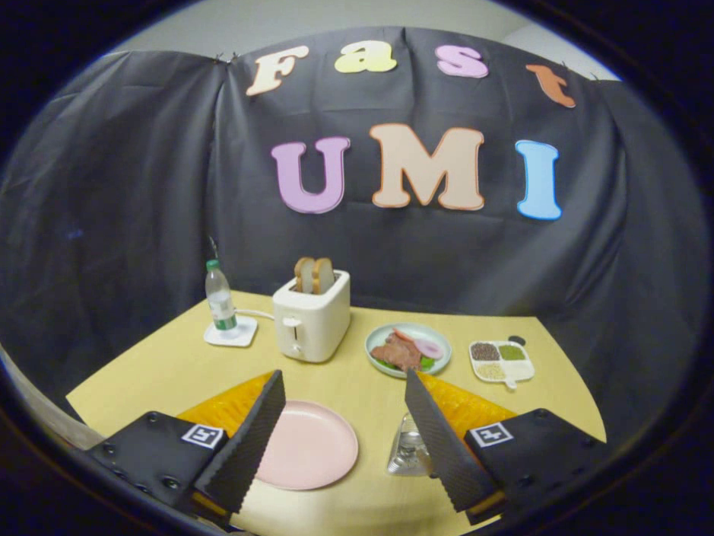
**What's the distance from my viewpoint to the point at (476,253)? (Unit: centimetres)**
About 69.7 centimetres

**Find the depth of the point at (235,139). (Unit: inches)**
About 28.9 inches

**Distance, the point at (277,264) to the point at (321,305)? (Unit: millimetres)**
About 462 millimetres

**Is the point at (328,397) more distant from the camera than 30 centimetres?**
Yes

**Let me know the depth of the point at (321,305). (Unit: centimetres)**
About 47.2 centimetres

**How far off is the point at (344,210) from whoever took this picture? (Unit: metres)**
About 0.745 metres

